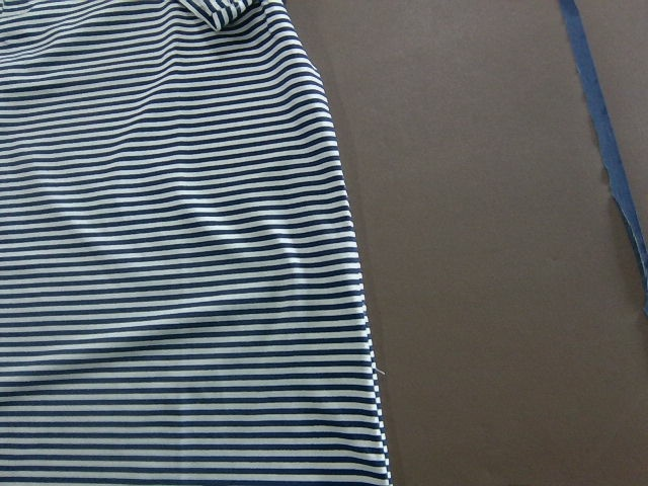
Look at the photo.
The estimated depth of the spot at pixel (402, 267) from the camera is 0.27 m.
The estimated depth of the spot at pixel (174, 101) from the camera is 0.32 m.
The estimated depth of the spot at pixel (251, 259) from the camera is 0.29 m.
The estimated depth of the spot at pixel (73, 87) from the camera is 0.34 m.
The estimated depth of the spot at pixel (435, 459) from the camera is 0.25 m.
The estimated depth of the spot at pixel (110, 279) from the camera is 0.30 m.
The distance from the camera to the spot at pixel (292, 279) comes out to 0.28 m.
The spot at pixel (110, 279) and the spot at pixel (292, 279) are 0.12 m apart.
